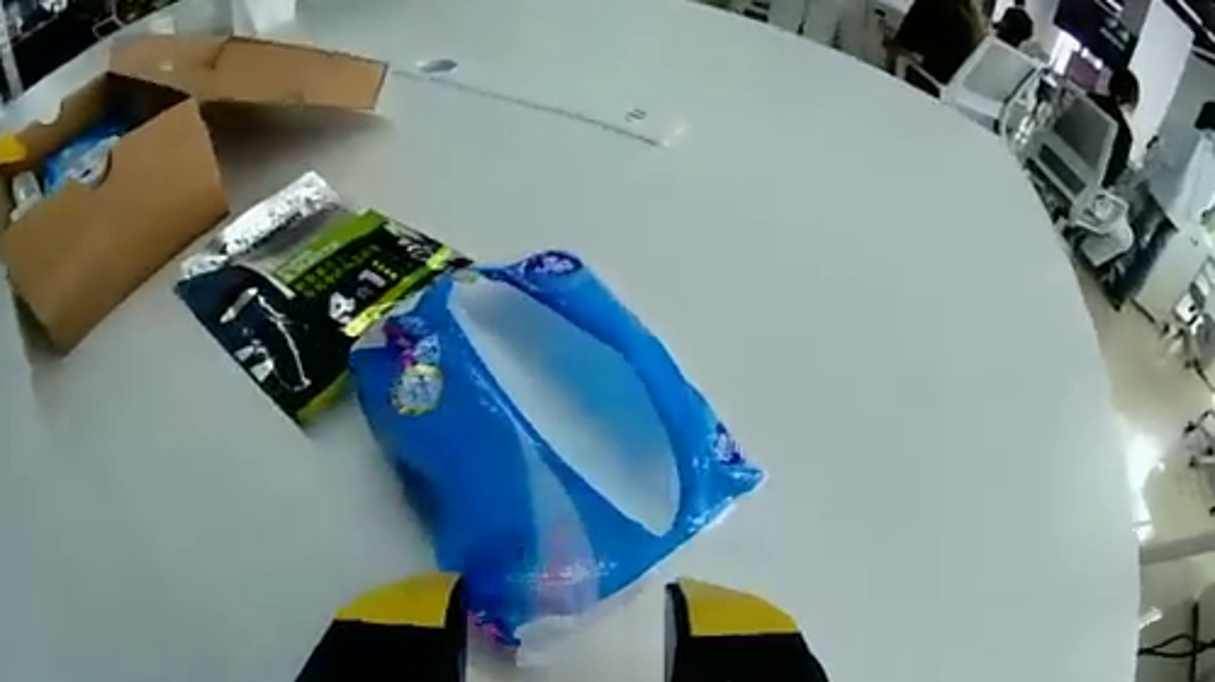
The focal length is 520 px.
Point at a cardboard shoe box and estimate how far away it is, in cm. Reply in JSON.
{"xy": [164, 200], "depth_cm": 23.2}
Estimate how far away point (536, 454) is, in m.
0.139
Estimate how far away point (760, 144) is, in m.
0.391
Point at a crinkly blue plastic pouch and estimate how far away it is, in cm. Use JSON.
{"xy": [558, 454], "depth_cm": 13.9}
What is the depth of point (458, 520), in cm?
13.7
